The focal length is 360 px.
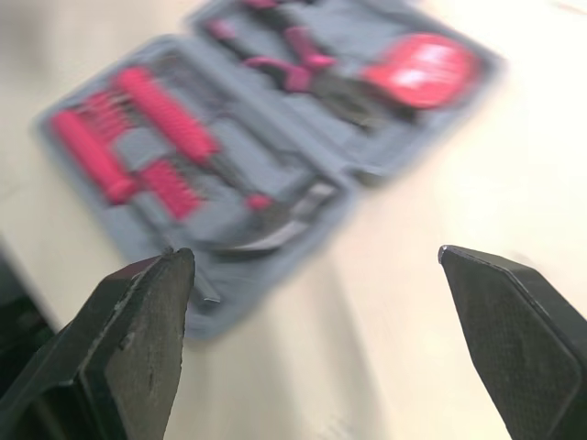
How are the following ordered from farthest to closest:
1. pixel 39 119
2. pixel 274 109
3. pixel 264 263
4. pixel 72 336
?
pixel 39 119
pixel 274 109
pixel 264 263
pixel 72 336

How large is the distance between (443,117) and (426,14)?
0.314 feet

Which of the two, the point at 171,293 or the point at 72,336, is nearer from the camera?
the point at 72,336

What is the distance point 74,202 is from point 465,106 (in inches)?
9.87

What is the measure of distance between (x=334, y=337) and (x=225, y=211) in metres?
0.089

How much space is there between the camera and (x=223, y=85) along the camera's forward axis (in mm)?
237

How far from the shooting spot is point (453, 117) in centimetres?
21.8

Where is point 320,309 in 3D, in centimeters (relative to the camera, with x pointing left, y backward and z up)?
(-1.3, -18.2, -4.5)

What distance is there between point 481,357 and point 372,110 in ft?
0.554

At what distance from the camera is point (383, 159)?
20.8 cm

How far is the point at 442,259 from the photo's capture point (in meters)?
0.102

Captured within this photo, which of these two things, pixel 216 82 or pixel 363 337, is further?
pixel 216 82

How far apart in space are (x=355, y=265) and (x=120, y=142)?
0.532 feet

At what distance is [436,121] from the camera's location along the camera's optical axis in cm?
21.2

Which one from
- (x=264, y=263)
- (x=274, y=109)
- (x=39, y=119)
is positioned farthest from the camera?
(x=39, y=119)

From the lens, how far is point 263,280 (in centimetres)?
18.9

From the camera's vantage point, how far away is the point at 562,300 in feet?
0.209

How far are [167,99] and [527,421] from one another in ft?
0.816

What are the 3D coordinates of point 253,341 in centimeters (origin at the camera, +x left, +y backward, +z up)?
(2.1, -17.9, -6.0)

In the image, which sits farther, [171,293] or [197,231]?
[197,231]

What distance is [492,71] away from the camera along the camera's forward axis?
9.05 inches

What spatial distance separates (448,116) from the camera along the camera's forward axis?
0.216 meters

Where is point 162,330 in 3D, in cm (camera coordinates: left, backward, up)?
(2.7, -7.4, -2.3)
